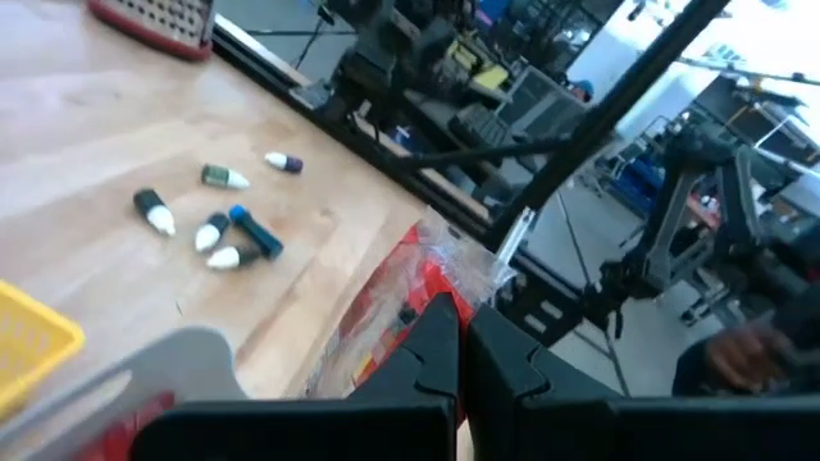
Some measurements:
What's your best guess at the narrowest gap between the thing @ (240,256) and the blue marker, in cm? 1.6 cm
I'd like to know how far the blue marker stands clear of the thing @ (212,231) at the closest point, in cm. 1.1 cm
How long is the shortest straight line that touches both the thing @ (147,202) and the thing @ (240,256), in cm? 3.7 cm
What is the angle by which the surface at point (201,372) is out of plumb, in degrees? 18 degrees
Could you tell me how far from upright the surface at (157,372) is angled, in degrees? 17 degrees
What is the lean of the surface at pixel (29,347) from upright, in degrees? 31 degrees
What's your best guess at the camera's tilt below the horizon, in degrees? 28 degrees
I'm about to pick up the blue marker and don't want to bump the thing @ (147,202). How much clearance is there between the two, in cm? 5.7 cm
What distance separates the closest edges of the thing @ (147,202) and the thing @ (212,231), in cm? 1.7 cm
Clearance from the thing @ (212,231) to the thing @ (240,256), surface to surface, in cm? 1.0 cm
